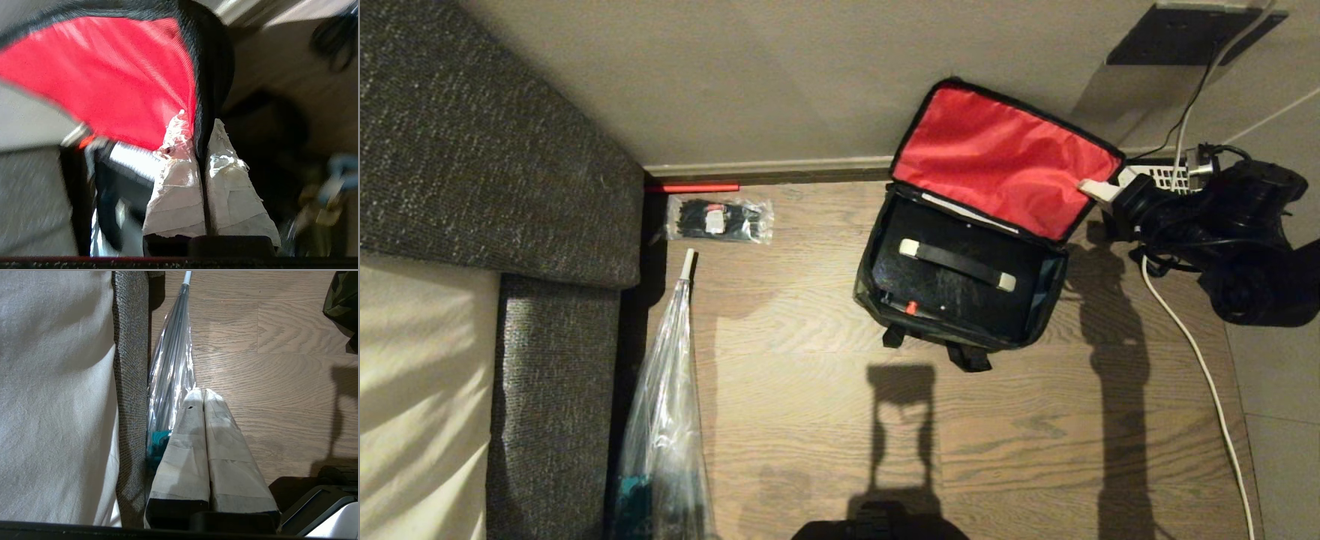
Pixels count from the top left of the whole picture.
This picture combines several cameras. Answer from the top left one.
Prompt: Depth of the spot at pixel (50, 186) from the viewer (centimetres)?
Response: Roughly 73.2 centimetres from the viewpoint.

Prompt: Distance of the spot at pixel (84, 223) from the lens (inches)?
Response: Its depth is about 32.4 inches.

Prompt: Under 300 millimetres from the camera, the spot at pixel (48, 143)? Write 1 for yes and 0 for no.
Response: 0

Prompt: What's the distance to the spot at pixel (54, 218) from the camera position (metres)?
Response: About 0.718 metres from the camera.

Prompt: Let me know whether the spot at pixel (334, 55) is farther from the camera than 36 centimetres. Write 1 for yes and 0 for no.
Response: 0

